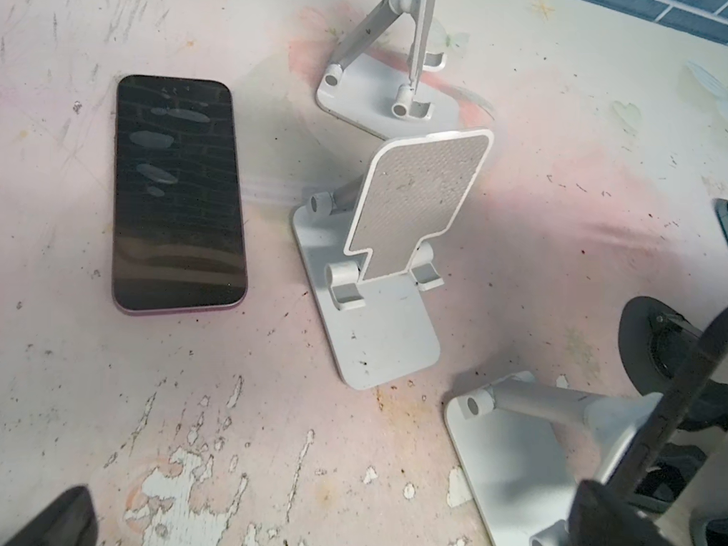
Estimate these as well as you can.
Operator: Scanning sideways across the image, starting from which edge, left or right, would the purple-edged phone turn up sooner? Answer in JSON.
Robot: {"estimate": "left"}
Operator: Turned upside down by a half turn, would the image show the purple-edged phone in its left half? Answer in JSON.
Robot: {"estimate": "no"}
